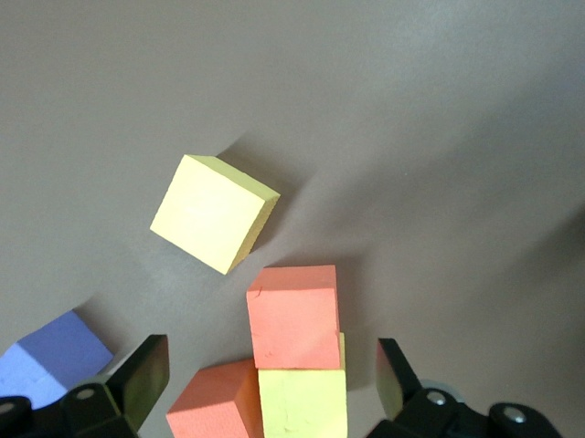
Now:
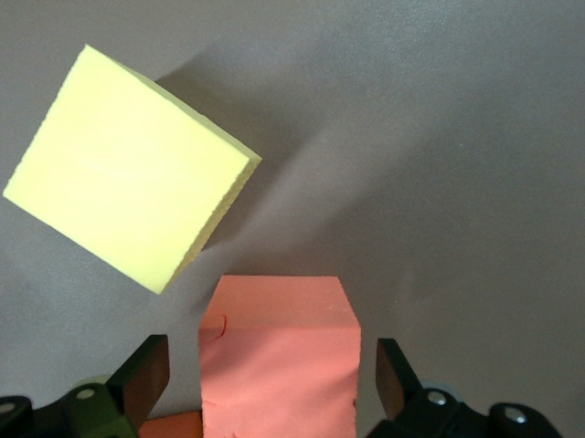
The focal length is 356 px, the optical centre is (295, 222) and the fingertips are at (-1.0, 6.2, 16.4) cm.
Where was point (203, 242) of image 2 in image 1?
[248, 247]
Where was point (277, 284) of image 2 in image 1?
[294, 271]
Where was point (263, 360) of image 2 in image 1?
[282, 309]
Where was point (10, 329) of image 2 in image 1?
[143, 306]
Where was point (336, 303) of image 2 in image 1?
[326, 278]
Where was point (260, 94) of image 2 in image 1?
[276, 156]
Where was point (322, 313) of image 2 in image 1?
[316, 283]
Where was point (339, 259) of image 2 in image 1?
[332, 254]
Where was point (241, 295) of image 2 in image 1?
[272, 276]
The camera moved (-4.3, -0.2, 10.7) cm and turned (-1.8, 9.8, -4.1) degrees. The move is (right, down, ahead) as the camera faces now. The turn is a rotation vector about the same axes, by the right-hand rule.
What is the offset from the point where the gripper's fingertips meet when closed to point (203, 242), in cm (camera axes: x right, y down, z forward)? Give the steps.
Same point in image 1: (248, 247)
Lens distortion: small
Without the rotation = (248, 247) rotated by (1.8, -9.8, 4.1) degrees = (183, 231)
Disparity in x = 183 - 203 = -20 px
Pixels from centre = 183 - 295 = -112 px
Depth = (focal length × move right - pixels from centre × move ahead) / disparity = (356 × (-4.3) - (-112) × 10.7) / (-20) = (-1530.8 - (-1198.4)) / (-20) = -332.4 / (-20) = 16.6 cm
Right of the camera = (x - centre x) × depth / focal length = (203 - 295) × 16.6 / 356 = -4.3 cm
Down from the camera = (y - centre y) × depth / focal length = (242 - 222) × 16.6 / 356 = 0.9 cm
Offset = (right, down, depth) - fingertips = (-4.3, 0.9, 16.6) - (-1.0, 6.2, 16.4) = (-3.3, -5.3, 0.2) cm
Would closing now pinch that exact spot? no
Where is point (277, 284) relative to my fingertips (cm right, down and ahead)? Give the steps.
Same point in image 1: (294, 271)
Lens distortion: small
Without the rotation = (294, 271) rotated by (1.8, -9.8, 4.1) degrees = (229, 258)
Disparity in x = 229 - 277 = -48 px
Pixels from centre = 229 - 295 = -66 px
Depth = (focal length × move right - pixels from centre × move ahead) / disparity = (356 × (-4.3) - (-66) × 10.7) / (-48) = (-1530.8 - (-706.2)) / (-48) = -824.6 / (-48) = 17.2 cm
Right of the camera = (x - centre x) × depth / focal length = (277 - 295) × 17.2 / 356 = -0.9 cm
Down from the camera = (y - centre y) × depth / focal length = (284 - 222) × 17.2 / 356 = 3.0 cm
Offset = (right, down, depth) - fingertips = (-0.9, 3.0, 17.2) - (-1.0, 6.2, 16.4) = (0.1, -3.2, 0.8) cm
Would closing now pinch that exact spot? no
